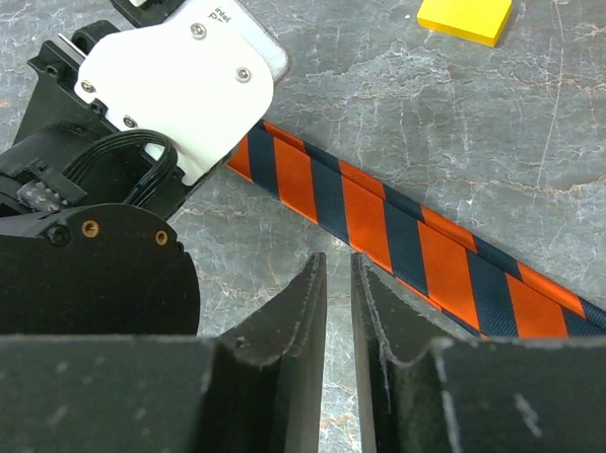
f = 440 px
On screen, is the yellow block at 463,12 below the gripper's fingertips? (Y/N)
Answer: N
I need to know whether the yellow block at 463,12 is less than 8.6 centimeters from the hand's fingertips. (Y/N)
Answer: N
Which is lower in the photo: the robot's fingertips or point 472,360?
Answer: point 472,360
